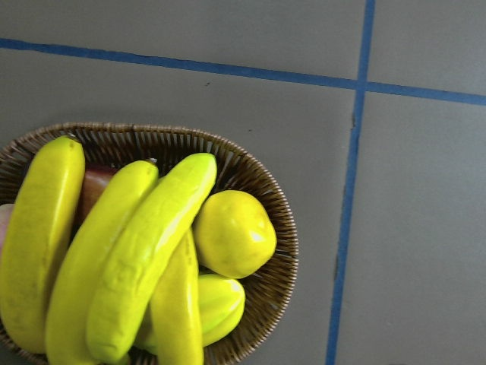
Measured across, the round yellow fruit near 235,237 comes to 7.0 cm.
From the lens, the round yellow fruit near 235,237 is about 28.8 cm away.
